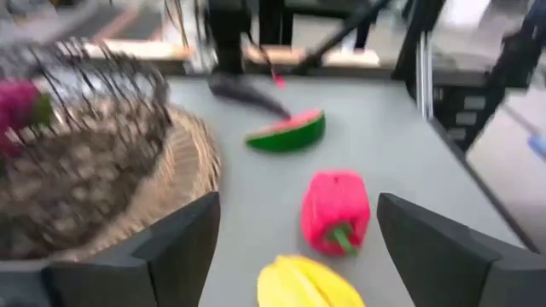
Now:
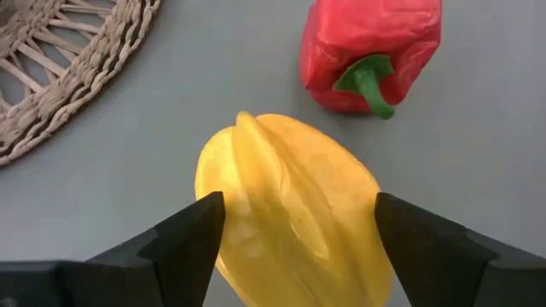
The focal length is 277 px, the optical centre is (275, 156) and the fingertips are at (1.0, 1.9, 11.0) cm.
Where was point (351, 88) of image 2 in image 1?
[332, 239]
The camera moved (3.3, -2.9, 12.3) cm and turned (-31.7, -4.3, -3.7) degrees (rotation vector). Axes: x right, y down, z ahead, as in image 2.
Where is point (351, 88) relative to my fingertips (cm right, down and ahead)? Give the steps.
Match in image 1: (332, 239)
Lens distortion: small
Without the rotation = (332, 239) rotated by (31.7, 4.3, 3.7) degrees = (353, 86)
Shift in x = 353 - 351 = 2 px, too small to triangulate
Depth by eye ≈ 13.7 cm
Right of the camera = (x - centre x) · depth / focal length = (351 - 275) · 13.7 / 277 = 3.8 cm
Down from the camera = (y - centre y) · depth / focal length = (88 - 156) · 13.7 / 277 = -3.4 cm
Offset = (right, down, depth) - fingertips = (3.8, -3.4, 13.7) - (1.0, 1.9, 11.0) = (2.8, -5.3, 2.7) cm
If I closed now, would that point be between the fingertips? no
